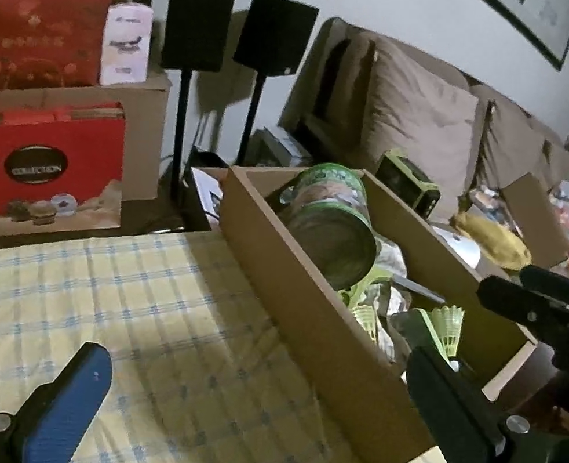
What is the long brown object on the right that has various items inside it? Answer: An open cardboard box
Camera distance of the can located at (335, 224)? A rough figure will do. Answer: 36 centimeters
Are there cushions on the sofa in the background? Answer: Yes, there are.
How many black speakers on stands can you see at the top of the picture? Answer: There are two black speakers on stands.
